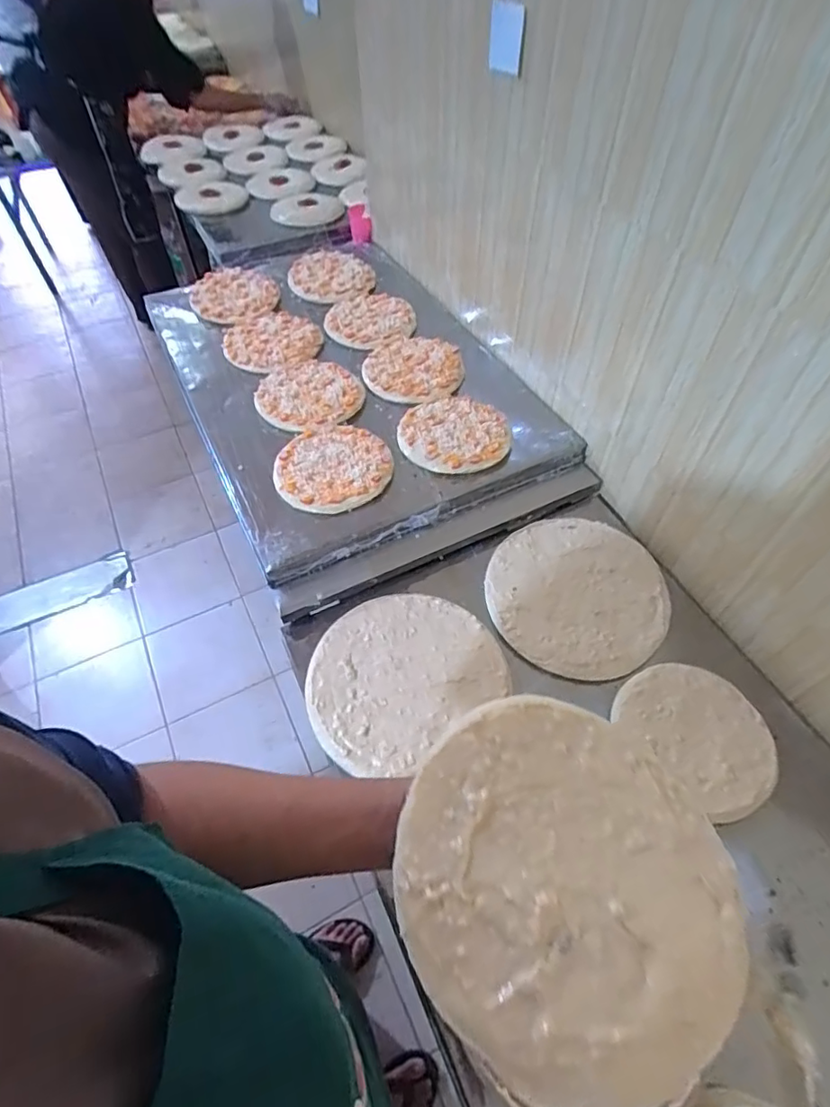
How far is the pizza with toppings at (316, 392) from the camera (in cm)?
106.7
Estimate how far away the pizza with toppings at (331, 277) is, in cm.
135.0
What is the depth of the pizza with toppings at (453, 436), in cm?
99.0
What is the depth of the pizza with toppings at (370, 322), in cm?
123.7
